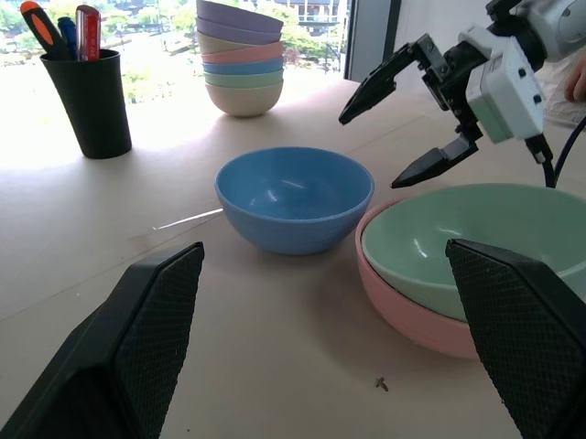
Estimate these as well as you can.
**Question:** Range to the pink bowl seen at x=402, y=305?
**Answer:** Around 7.7 inches

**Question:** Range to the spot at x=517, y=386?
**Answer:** Around 2.8 inches

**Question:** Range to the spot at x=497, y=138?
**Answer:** Around 8.7 inches

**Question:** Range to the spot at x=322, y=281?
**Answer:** Around 10.7 inches

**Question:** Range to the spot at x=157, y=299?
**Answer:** Around 2.8 inches

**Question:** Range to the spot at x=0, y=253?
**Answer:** Around 11.9 inches

